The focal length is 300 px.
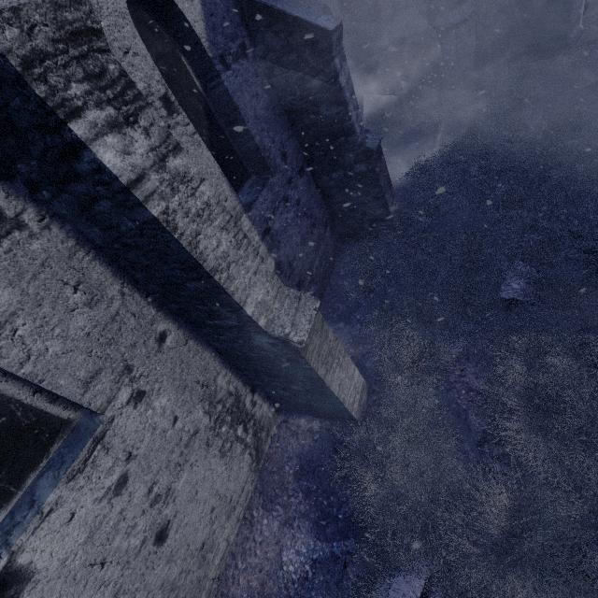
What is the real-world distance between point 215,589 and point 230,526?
669mm

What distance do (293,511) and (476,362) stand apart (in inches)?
128

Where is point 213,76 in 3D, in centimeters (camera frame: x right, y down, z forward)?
(-121, -315, 423)

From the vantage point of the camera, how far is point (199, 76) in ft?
14.1

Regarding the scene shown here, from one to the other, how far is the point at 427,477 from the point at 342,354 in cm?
165

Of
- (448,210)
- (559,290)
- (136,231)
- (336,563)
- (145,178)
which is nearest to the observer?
(145,178)

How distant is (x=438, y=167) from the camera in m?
7.59

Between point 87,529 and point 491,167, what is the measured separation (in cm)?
882

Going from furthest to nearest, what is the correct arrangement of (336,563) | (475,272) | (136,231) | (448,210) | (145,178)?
1. (448,210)
2. (475,272)
3. (336,563)
4. (136,231)
5. (145,178)

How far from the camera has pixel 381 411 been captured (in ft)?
13.6

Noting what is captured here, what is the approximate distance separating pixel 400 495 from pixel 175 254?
139 inches

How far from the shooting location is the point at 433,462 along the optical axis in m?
3.42

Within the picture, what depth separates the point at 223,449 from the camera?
13.1ft

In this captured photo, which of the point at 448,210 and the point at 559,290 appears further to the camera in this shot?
the point at 448,210

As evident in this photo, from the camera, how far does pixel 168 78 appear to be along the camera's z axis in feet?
12.8

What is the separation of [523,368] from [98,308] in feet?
15.6

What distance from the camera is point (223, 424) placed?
402 centimetres

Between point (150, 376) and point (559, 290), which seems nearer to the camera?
point (150, 376)

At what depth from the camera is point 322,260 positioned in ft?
21.7

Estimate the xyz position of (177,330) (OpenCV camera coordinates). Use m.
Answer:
(-1.41, 0.36, 3.48)

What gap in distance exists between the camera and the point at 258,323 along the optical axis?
9.71 ft

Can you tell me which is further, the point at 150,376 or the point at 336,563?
the point at 336,563

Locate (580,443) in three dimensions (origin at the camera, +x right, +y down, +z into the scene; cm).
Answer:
(285, 146, 302)
